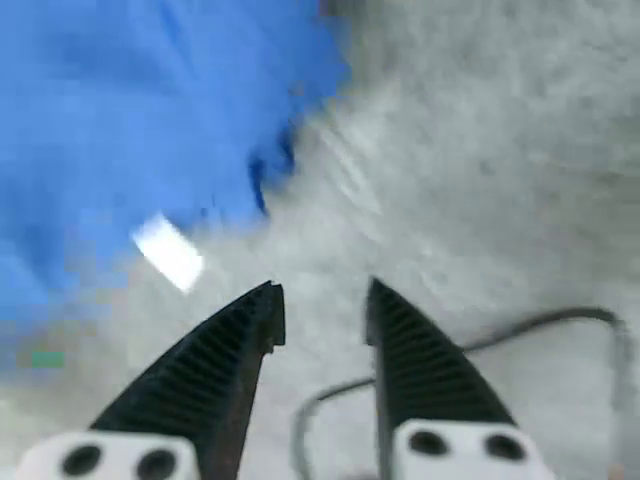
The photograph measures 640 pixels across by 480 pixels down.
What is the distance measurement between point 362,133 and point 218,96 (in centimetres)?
4.8

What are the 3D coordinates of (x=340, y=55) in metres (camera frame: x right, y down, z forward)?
(0.008, -0.054, 0.138)

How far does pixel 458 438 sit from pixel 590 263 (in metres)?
0.123

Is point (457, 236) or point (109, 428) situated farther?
point (457, 236)

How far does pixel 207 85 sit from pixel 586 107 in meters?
0.118

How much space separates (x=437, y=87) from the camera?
0.465 ft

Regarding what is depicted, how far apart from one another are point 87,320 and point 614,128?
0.214 m

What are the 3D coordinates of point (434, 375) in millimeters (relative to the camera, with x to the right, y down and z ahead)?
(25, 29, 94)

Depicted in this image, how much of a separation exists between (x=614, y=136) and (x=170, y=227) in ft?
0.509

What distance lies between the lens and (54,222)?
174mm

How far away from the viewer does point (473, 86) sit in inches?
5.55

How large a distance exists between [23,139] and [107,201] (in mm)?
33

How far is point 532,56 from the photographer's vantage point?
0.136 m

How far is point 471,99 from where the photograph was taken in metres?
0.143

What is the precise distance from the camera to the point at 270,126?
0.149 meters

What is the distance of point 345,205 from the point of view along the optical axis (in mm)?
163

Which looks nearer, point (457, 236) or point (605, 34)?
point (605, 34)

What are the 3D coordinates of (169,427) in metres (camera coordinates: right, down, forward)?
(-0.026, 0.035, 0.081)

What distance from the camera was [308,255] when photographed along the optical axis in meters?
0.175

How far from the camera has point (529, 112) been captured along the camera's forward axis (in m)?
0.144

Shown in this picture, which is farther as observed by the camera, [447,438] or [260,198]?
[260,198]

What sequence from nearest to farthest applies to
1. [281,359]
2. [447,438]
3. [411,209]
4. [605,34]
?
[447,438] < [605,34] < [411,209] < [281,359]

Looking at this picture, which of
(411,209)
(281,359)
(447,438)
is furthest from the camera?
(281,359)
